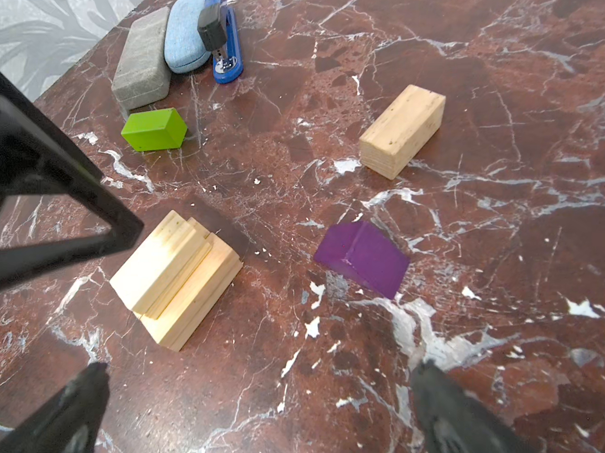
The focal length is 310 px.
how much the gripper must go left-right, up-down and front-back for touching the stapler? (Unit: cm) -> left 3.7, up 9.7, forward 31.6
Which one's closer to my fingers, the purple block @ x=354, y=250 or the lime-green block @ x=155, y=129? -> purple block
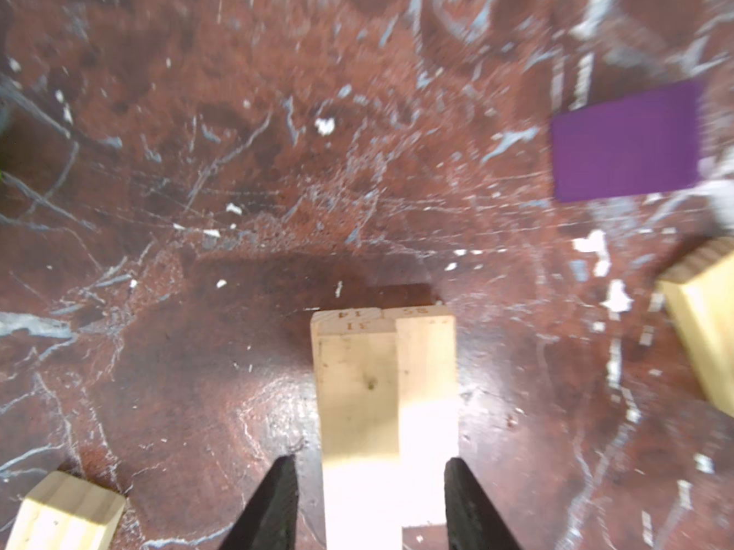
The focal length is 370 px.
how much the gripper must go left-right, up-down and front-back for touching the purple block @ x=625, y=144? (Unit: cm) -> right 8.3, up 6.8, forward 6.2
